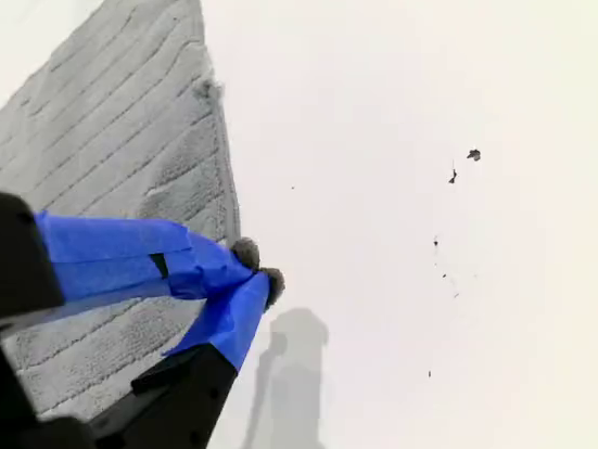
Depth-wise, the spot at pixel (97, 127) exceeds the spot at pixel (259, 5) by 5.4 cm.
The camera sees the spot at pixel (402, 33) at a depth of 18.9 cm.
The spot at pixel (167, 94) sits 27.0 cm from the camera.
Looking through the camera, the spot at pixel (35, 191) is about 32.8 cm away.
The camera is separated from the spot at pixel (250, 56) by 24.1 cm.
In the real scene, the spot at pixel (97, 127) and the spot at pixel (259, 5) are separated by 13.0 cm, point to point.
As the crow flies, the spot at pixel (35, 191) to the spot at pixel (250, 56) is 18.5 cm.
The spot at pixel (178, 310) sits 19.9 cm from the camera.
